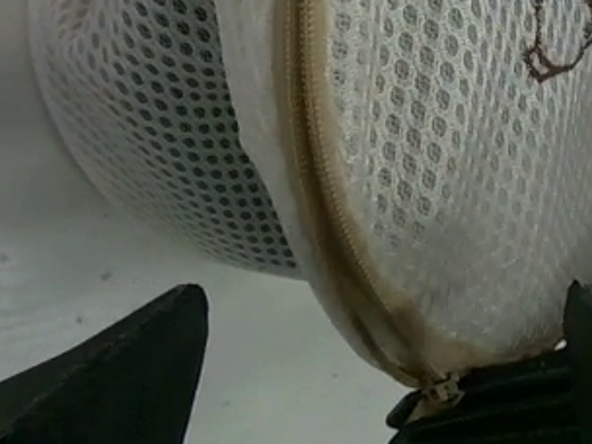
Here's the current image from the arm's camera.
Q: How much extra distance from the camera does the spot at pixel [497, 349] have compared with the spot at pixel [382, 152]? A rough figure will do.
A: Around 37 millimetres
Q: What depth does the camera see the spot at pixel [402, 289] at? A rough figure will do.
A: Around 143 millimetres
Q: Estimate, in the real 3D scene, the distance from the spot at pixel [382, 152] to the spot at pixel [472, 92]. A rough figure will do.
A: Around 23 millimetres
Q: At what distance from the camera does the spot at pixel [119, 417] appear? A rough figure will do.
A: Around 113 millimetres
